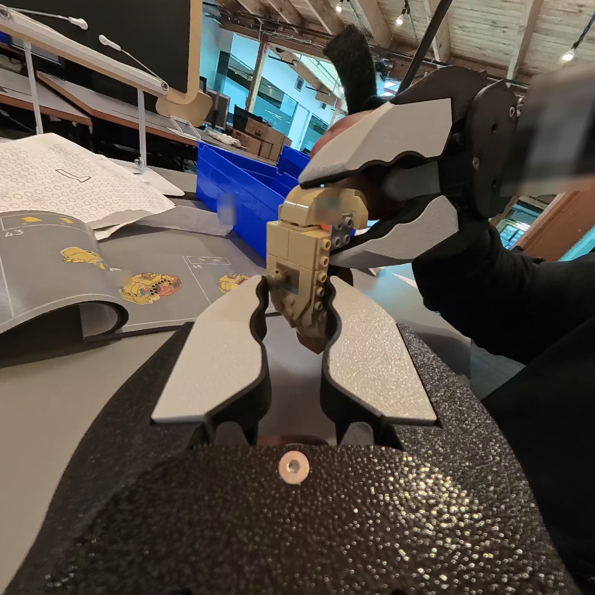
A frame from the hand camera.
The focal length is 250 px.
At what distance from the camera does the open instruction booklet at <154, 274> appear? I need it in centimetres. I'd say 26.4 centimetres.
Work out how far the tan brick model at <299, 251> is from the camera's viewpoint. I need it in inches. About 4.6 inches from the camera.
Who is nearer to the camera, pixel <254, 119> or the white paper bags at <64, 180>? The white paper bags at <64, 180> is the nearer one.
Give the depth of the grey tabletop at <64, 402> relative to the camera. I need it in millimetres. Around 145 millimetres.
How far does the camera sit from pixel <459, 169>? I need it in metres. Around 0.149 metres.
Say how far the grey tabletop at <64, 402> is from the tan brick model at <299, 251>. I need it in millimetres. It's about 161 millimetres.
